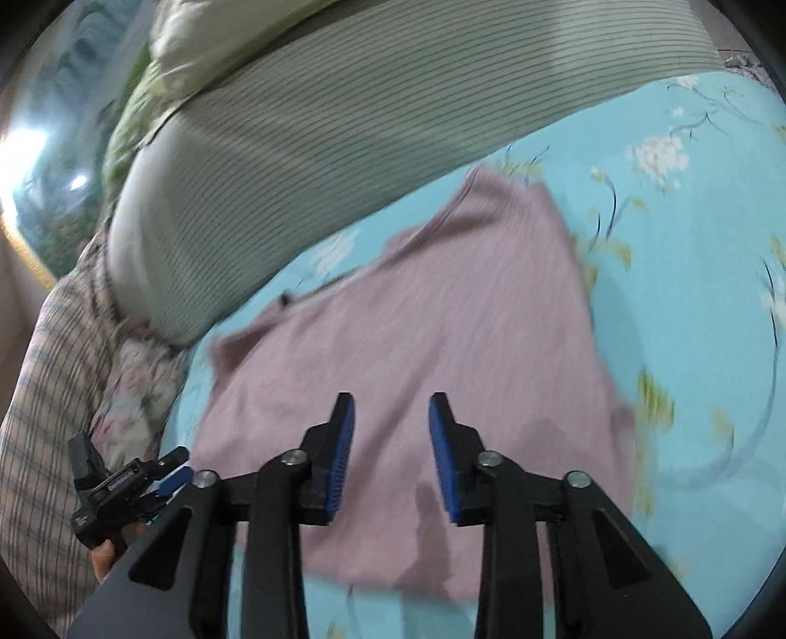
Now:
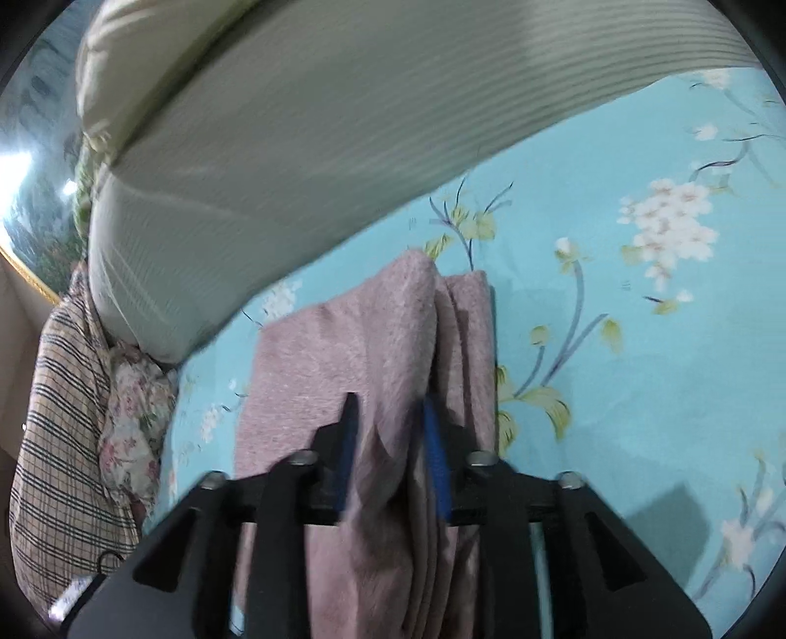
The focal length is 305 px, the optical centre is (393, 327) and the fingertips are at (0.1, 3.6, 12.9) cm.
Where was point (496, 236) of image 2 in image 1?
[544, 173]
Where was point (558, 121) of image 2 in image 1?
[572, 113]
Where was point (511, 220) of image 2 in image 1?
[553, 164]
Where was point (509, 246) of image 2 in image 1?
[555, 176]
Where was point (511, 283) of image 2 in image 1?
[564, 193]
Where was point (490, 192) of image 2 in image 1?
[532, 153]
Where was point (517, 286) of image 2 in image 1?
[569, 194]
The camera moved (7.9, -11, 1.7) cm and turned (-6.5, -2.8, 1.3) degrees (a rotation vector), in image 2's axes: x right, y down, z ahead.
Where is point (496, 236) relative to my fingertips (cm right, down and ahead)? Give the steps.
Same point in image 1: (544, 173)
Lens distortion: too large to triangulate
Estimated depth ≈ 18.8 cm
Right of the camera ≈ 6.9 cm
Down from the camera ≈ -6.0 cm
From the fingertips = (right, down, depth) − fingertips = (6.9, -6.0, 18.8) − (0.1, 3.6, 12.9) = (6.8, -9.6, 5.9) cm
Between the fingers? no
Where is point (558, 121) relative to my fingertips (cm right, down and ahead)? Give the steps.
Same point in image 1: (572, 113)
Lens distortion: too large to triangulate
Estimated depth ≈ 19.3 cm
Right of the camera ≈ 14.5 cm
Down from the camera ≈ -18.1 cm
From the fingertips = (right, down, depth) − fingertips = (14.5, -18.1, 19.3) − (0.1, 3.6, 12.9) = (14.4, -21.7, 6.4) cm
Between the fingers? no
